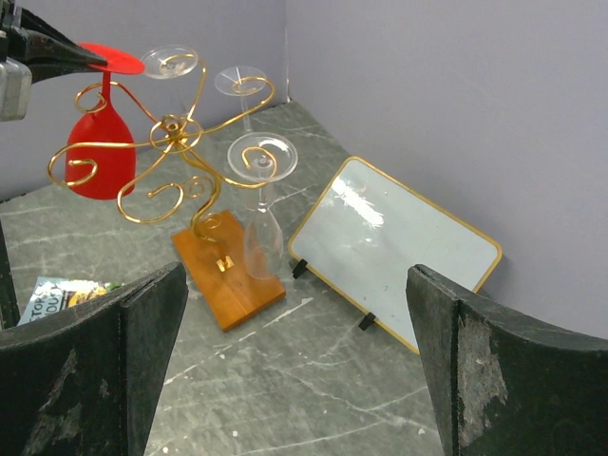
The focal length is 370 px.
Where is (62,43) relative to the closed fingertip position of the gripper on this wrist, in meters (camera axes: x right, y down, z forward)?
(-0.228, -0.186, 0.193)

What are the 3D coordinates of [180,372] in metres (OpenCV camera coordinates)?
(-0.198, 0.225, 0.565)

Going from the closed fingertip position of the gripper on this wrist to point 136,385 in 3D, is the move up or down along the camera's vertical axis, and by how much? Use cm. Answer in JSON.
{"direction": "down", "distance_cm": 2.7}

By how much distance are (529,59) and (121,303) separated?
0.515 meters

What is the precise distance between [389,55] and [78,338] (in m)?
0.667

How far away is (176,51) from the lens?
45.6 cm

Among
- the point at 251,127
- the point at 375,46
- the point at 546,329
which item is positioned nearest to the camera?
the point at 546,329

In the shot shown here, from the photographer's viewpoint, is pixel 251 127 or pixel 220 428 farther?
pixel 251 127

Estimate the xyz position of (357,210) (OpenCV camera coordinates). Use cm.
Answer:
(8.0, -2.6, 64.3)

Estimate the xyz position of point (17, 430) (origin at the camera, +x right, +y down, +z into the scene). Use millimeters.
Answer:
(-51, 35, 64)

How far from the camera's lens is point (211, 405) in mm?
540

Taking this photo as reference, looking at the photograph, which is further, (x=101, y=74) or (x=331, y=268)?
(x=101, y=74)

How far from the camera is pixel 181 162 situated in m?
0.829

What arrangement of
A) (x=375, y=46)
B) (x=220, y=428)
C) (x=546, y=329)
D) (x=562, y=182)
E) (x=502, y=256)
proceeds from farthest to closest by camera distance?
(x=375, y=46) > (x=502, y=256) > (x=220, y=428) > (x=562, y=182) > (x=546, y=329)

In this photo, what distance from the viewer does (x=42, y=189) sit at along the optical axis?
769 millimetres

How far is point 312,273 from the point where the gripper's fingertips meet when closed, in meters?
0.534

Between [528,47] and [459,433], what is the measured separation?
1.586 feet

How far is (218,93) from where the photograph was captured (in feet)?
2.915

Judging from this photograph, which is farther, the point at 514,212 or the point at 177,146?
the point at 514,212

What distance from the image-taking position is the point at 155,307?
0.378 feet

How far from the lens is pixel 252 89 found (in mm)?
440

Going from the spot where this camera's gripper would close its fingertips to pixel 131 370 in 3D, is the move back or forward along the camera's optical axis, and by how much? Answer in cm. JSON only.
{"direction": "back", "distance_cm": 5.0}

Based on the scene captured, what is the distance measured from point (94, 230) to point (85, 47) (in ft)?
1.349

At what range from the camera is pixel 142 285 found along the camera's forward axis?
0.112 metres

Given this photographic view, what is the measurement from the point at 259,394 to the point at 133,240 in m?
0.374

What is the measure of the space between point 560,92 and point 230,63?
0.669 m

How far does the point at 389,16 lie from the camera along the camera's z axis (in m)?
0.596
